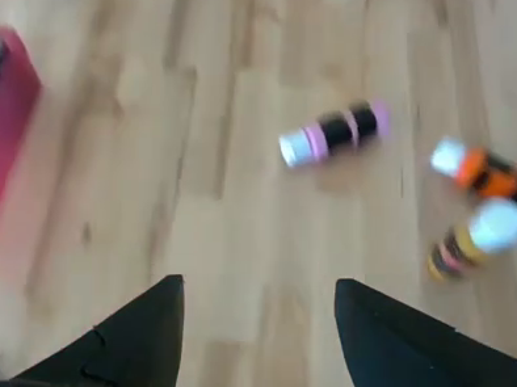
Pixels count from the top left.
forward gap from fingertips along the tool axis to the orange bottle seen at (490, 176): 25 centimeters
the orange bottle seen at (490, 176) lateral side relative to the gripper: right
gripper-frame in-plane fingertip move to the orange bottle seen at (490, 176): right by 21 centimeters, then down by 3 centimeters
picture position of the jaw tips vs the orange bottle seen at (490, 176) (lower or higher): lower
